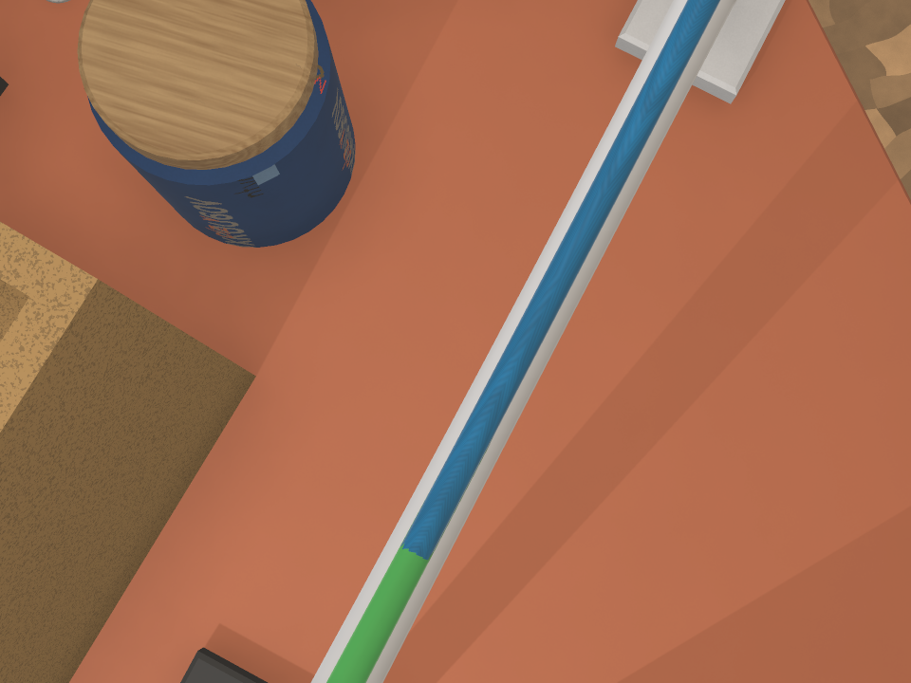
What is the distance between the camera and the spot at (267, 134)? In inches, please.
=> 15.1 inches
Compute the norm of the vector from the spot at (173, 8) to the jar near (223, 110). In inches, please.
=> 1.6 inches
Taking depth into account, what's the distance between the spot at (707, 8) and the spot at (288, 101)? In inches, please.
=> 6.8 inches
